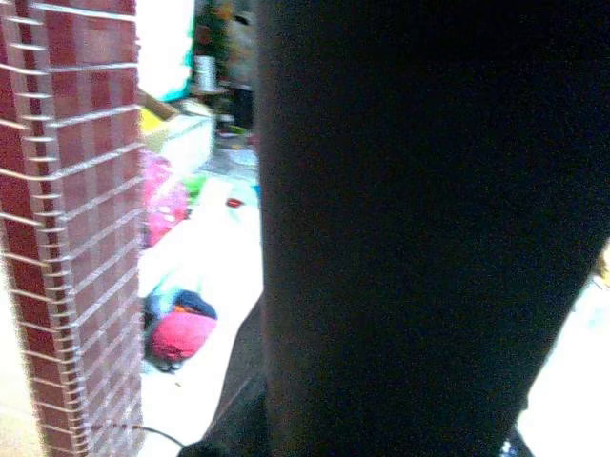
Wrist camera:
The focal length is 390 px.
Input: I need to know: is the spot at 428,162 over 40 millimeters from the camera?
Output: yes
Input: The spot at 518,397 and the spot at 112,423: which is further from the camera?
Output: The farther one is the spot at 112,423.
Input: What's the distance from my viewpoint to the spot at 323,295? Roughly is fine.
Output: It's roughly 76 millimeters from the lens.
Input: Which lies at a shorter distance from the camera: the spot at 501,179 or the spot at 119,68?
Output: The closer one is the spot at 501,179.
Input: I'd like the distance from the camera to the spot at 558,84. Roughly is fine.
Output: Around 67 millimeters.
